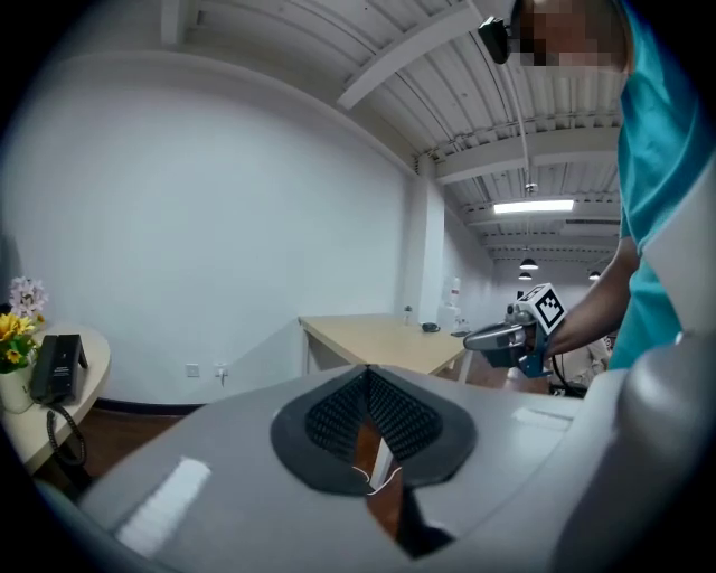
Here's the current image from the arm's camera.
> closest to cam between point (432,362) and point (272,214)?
point (432,362)
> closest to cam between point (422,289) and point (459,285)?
point (422,289)
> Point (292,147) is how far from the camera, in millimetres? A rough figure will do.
1011 mm
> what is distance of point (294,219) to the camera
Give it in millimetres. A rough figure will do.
1109 mm
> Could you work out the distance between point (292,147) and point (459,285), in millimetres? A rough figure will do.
2431 mm
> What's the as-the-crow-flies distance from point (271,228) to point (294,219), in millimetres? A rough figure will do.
180 mm
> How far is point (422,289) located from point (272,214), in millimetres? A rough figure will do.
1613 mm
